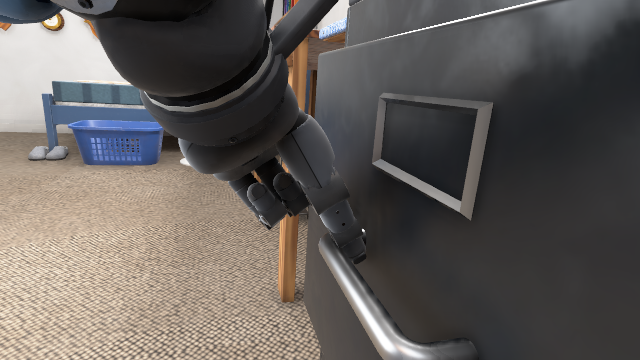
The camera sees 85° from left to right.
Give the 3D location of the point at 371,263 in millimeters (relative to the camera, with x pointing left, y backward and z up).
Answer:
(-36, -248, -59)

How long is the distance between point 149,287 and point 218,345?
14.00 inches

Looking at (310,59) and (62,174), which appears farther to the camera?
(62,174)

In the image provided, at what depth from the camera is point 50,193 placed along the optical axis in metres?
1.817

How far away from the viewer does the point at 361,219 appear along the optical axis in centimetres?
26.5

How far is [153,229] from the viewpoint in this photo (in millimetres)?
1480

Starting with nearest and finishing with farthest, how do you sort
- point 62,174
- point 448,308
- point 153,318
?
point 448,308
point 153,318
point 62,174

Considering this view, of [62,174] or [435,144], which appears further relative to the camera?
[62,174]

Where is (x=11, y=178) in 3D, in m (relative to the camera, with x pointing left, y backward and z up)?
(1.763, -2.012, 0.009)

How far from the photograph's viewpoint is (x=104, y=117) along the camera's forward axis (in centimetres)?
269.7

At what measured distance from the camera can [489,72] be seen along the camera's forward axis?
0.138 m

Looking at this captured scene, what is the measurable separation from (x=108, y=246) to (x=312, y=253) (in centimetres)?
120.4

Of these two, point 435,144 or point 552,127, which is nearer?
point 552,127

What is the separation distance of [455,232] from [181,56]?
131 mm

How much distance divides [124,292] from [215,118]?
111.3 cm

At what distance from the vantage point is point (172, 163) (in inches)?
102.63

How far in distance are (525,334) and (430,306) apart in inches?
2.31

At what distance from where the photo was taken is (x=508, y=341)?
0.427 ft

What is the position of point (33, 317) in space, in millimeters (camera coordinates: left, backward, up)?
(744, -914, -357)

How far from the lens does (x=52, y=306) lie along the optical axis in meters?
0.961

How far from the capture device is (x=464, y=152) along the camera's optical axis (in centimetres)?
15.3

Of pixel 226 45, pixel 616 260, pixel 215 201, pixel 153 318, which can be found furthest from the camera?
pixel 215 201

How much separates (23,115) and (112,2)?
436.2 centimetres
